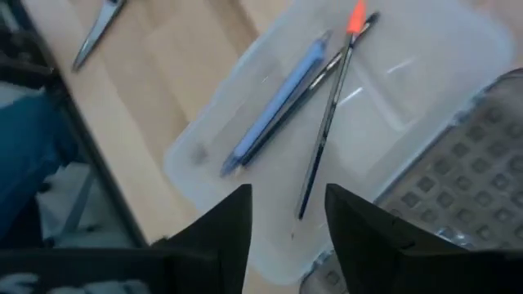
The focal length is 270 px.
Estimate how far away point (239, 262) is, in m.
0.077
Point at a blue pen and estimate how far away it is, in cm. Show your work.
Location: (315, 54)
Endpoints: (225, 175), (330, 34)
Size in pixels = √((330 - 225)² + (175 - 34)²) = 176 px
Real size ≈ 14.5 cm
Distance from the camera = focal length · real size / size in pixels = 270 · 14.5 / 176 = 22.2 cm
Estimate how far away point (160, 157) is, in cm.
24.0
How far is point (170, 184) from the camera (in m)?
0.238
